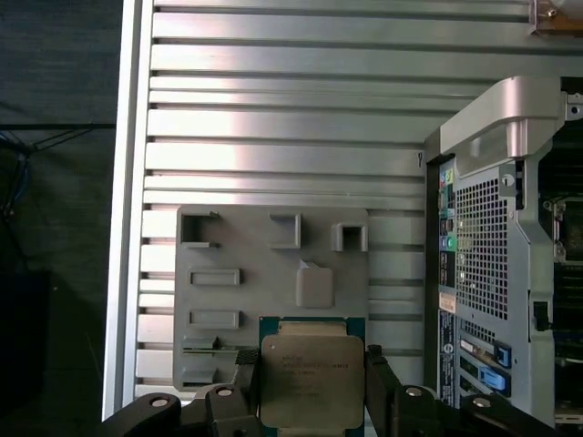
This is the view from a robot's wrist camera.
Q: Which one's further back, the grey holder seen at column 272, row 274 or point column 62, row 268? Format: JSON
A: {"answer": "point column 62, row 268"}
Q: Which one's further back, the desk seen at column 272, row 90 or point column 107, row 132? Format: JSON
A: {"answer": "point column 107, row 132"}
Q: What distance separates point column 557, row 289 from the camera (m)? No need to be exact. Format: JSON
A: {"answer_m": 0.39}
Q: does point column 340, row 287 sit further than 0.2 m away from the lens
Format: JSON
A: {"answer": true}
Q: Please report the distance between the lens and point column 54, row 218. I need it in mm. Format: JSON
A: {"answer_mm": 1275}
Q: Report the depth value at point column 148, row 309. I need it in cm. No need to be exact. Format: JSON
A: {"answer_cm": 42}
